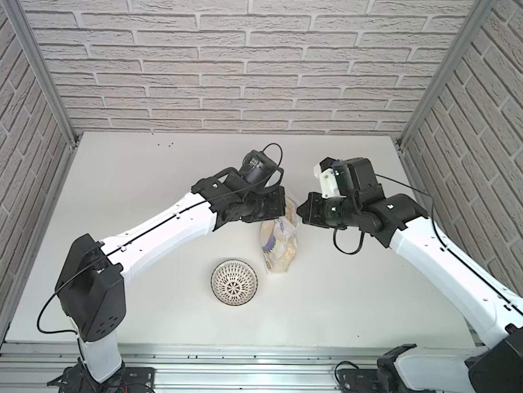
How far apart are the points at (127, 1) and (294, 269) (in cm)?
81.8
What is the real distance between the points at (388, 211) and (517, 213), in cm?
46.7
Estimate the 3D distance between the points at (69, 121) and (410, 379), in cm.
117.2
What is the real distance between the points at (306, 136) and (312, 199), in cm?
57.7
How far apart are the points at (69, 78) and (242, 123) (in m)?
0.572
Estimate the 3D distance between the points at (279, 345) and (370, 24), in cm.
85.5
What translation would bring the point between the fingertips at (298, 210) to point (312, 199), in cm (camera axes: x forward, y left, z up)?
-10.6, -0.6, 3.4
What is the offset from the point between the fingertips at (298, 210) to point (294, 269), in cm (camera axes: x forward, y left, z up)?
10.6, -1.3, -16.7
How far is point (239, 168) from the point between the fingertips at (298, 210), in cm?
23.6
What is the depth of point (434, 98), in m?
1.097
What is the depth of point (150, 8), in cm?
90.9
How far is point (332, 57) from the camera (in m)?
1.021
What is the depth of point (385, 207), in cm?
55.7
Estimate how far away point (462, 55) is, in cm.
97.3
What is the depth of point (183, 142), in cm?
122.6
